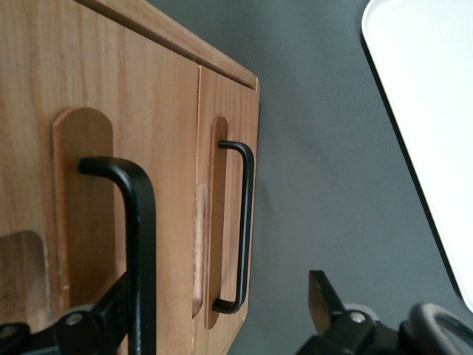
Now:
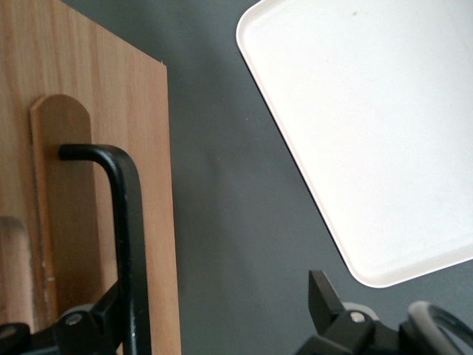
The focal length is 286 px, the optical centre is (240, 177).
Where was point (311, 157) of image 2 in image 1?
[430, 166]
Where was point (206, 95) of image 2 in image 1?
[314, 86]
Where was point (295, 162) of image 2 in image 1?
[409, 169]
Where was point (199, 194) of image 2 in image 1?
[292, 191]
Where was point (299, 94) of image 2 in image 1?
[427, 93]
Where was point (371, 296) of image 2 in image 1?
out of view
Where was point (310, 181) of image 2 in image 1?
[425, 192]
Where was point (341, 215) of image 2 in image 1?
[458, 233]
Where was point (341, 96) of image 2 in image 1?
out of view
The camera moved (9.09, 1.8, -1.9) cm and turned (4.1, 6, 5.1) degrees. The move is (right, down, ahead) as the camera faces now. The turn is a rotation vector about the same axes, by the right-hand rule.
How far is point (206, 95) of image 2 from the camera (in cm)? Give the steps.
Same point in image 1: (314, 86)
Lens distortion: small
Corrected for the turn = (314, 86) rotated by (-4.1, -6, -5.1) degrees = (275, 105)
Parallax in x = 275 − 206 = 69 px
Pixels from centre = 275 − 240 = 35 px
Depth = (focal length × move right − pixels from centre × move ahead) / parallax = (286 × 9.09 − 35 × (-1.9)) / 69 = (2599.74 − (-66.5)) / 69 = 2666.24 / 69 = 38.6 cm
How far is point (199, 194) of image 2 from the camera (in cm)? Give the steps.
Same point in image 1: (292, 191)
Lens distortion: small
Corrected for the turn = (292, 191) rotated by (-4.1, -6, -5.1) degrees = (264, 208)
Parallax in x = 264 − 199 = 65 px
Pixels from centre = 264 − 240 = 24 px
Depth = (focal length × move right − pixels from centre × move ahead) / parallax = (286 × 9.09 − 24 × (-1.9)) / 65 = (2599.74 − (-45.6)) / 65 = 2645.34 / 65 = 40.7 cm
